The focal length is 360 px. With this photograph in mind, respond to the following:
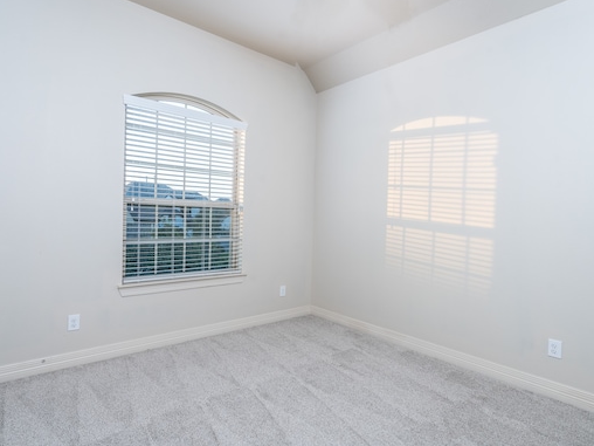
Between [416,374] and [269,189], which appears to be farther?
[269,189]

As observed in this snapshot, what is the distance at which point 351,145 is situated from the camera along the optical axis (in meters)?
3.86

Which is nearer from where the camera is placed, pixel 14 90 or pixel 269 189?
pixel 14 90

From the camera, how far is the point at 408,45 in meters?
3.18

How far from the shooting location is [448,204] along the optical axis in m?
3.02

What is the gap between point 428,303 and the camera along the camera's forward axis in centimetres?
315

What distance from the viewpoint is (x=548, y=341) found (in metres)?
2.46

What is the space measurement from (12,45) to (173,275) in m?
2.03

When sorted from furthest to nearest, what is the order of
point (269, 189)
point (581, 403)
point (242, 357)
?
1. point (269, 189)
2. point (242, 357)
3. point (581, 403)

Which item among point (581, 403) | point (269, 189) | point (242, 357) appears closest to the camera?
point (581, 403)

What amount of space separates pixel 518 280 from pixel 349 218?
5.58ft

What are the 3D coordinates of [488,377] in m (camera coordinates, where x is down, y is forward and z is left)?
(1.16, 2.71, -1.44)

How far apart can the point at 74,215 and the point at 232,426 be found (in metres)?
1.90

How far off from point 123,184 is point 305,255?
2.13 metres

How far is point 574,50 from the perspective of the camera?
7.81 feet

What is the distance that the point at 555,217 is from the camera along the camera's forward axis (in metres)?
2.45

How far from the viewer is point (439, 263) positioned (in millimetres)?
3074

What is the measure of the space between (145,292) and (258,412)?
1.52 meters

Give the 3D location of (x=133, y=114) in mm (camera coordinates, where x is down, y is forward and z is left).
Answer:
(-892, 2988, 1341)

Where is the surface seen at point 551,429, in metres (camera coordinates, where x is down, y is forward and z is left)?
(1.17, 2.05, -1.45)

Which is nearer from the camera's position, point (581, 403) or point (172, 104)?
point (581, 403)

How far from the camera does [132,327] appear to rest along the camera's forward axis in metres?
3.03

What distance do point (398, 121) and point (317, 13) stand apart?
46.0 inches
